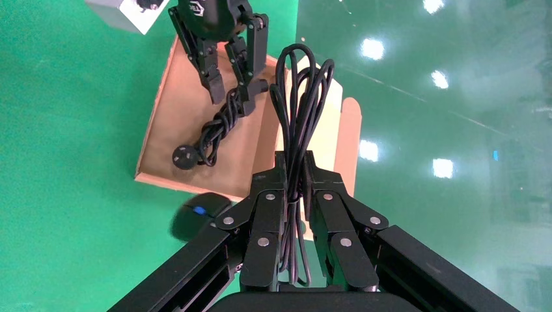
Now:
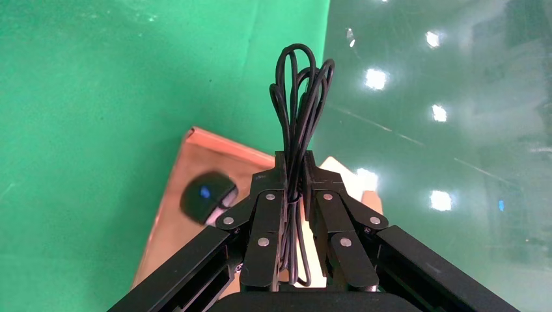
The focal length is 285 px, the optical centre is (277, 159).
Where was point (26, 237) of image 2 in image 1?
[58, 107]
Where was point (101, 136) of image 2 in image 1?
[110, 34]
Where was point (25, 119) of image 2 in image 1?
[45, 14]
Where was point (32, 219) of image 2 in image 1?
[61, 93]
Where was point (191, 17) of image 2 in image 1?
out of view
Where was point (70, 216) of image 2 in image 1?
[90, 94]
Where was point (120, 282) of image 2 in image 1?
[135, 150]
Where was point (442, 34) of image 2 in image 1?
out of view
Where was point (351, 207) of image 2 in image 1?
on the gripper
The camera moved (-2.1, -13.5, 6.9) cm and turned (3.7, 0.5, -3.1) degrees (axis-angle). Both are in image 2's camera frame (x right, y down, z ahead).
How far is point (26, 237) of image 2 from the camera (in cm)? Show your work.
Same point in image 1: (58, 107)
Lens distortion: small
Without the rotation = (58, 107) rotated by (-3.7, -0.5, 3.1) degrees = (59, 114)
Disparity in y = 114 − 237 = -123 px
Pixels from centre = 114 − 159 = -45 px
Depth = (focal length × move down − pixels from centre × move ahead) ÷ disparity = (285 × (-13.5) − (-45) × 6.9) ÷ (-123) = (-3847.5 − (-310.5)) ÷ (-123) = -3537 ÷ (-123) = 28.8 cm
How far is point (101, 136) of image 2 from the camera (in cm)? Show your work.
Same point in image 1: (110, 34)
Lens distortion: small
Without the rotation = (110, 34) rotated by (-3.7, -0.5, 3.1) degrees = (118, 46)
Disparity in y = 46 − 136 = -90 px
Pixels from centre = 46 − 159 = -113 px
Depth = (focal length × move down − pixels from centre × move ahead) ÷ disparity = (285 × (-13.5) − (-113) × 6.9) ÷ (-90) = (-3847.5 − (-779.7)) ÷ (-90) = -3067.8 ÷ (-90) = 34.1 cm
